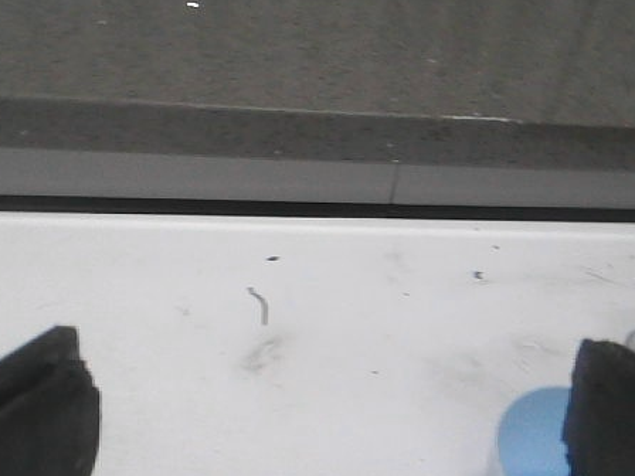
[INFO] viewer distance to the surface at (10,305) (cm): 45
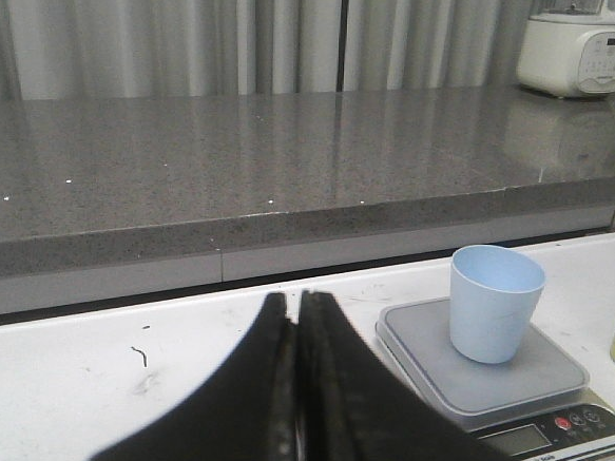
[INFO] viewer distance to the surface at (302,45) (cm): 118
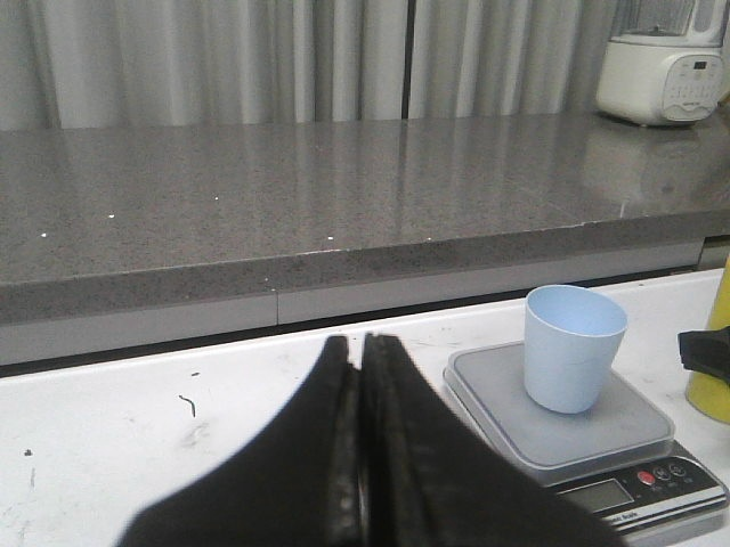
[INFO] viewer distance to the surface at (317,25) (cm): 113
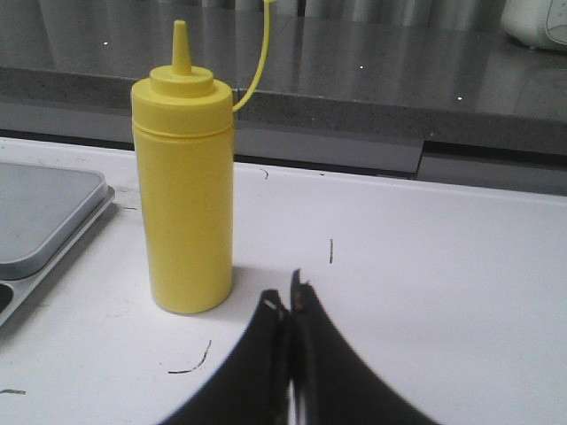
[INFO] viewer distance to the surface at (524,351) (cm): 32
